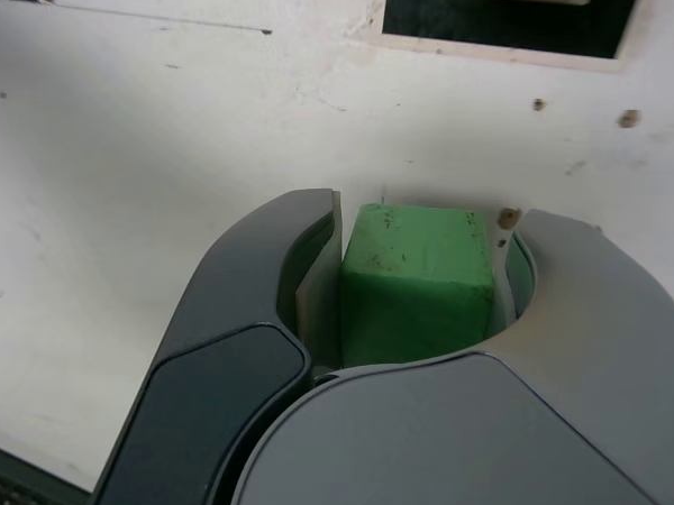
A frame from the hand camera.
Depth of the point at (557, 36) from the viewer?
A) 169 millimeters B) 723 millimeters C) 350 millimeters
=> A) 169 millimeters
distance camera the point at (21, 405)
A) 367 millimeters B) 567 millimeters
=> A) 367 millimeters
depth check: the point at (11, 339) vs the point at (392, 53), which is farther
A) the point at (11, 339) B) the point at (392, 53)
=> A) the point at (11, 339)
Is it the point at (184, 81) or the point at (84, 284) that's farther from the camera?
A) the point at (184, 81) B) the point at (84, 284)
=> B) the point at (84, 284)
How far off is the point at (48, 495) from whoever took this picture?
A) 388 millimeters B) 760 millimeters
=> A) 388 millimeters
For the log: distance between the point at (11, 339) and the point at (48, 495)?
A) 81 millimeters B) 165 millimeters C) 337 millimeters D) 689 millimeters
=> B) 165 millimeters
